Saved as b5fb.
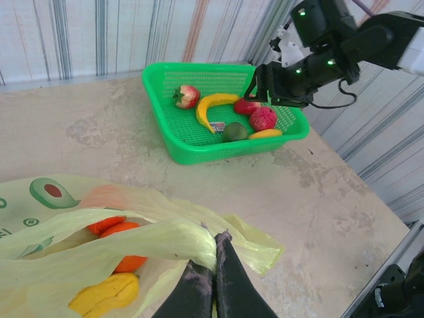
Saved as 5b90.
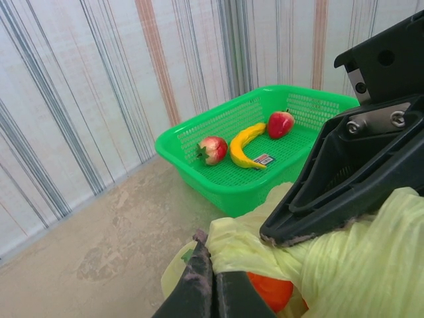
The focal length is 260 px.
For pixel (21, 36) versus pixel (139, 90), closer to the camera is pixel (21, 36).
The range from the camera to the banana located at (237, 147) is 552 millimeters.
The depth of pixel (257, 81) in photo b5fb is 473 millimeters.
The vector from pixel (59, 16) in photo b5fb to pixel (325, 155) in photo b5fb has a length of 733 millimeters.
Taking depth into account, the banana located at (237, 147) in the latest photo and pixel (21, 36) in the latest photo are 432 millimeters apart.
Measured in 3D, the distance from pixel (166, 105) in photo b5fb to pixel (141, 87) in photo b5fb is 87 millimeters.
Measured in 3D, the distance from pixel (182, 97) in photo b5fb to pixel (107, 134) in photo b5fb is 196 millimeters.
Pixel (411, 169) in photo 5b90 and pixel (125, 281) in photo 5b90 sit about 373 millimeters from each other.
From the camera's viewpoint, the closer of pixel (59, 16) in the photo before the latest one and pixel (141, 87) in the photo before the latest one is pixel (59, 16) in the photo before the latest one.
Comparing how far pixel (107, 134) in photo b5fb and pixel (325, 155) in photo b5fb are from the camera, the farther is pixel (325, 155) in photo b5fb.
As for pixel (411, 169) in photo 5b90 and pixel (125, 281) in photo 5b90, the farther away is pixel (125, 281) in photo 5b90.
